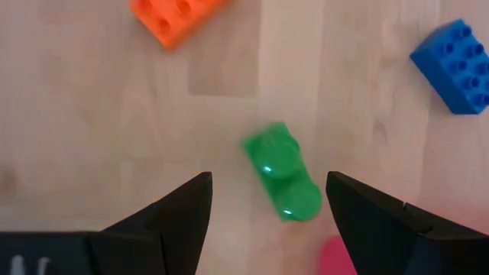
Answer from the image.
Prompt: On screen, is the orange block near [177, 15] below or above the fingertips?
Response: above

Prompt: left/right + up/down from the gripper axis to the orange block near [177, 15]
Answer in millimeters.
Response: left by 51 mm, up by 73 mm

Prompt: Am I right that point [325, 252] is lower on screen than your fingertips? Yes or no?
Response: yes

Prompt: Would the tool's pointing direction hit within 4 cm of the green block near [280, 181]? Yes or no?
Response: yes

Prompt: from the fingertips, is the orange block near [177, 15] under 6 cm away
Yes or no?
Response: no

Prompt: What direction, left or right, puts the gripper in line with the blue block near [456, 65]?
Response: right

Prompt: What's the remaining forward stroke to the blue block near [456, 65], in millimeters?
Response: 83 mm

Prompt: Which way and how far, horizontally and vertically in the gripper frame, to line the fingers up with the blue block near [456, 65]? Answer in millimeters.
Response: right by 137 mm, up by 44 mm

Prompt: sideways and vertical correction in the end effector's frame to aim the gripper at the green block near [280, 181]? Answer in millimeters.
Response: right by 11 mm, down by 22 mm

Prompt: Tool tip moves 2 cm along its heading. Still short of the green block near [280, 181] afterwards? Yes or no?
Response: yes

